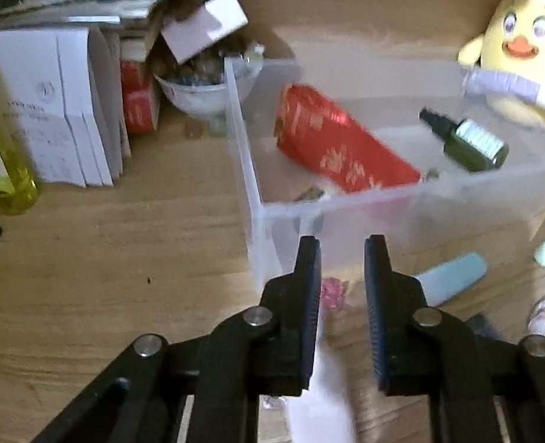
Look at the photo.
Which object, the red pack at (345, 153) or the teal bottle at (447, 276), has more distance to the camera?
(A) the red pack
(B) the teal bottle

A

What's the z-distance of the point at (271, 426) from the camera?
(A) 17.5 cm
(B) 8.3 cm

A

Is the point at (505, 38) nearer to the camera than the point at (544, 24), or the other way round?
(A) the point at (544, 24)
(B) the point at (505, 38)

A

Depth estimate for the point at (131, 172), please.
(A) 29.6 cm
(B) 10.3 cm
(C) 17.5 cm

A

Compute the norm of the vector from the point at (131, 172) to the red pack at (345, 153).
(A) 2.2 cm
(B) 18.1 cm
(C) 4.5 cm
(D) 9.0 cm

B

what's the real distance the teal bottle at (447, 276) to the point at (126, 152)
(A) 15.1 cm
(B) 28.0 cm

B

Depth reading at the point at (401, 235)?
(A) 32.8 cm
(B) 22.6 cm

B

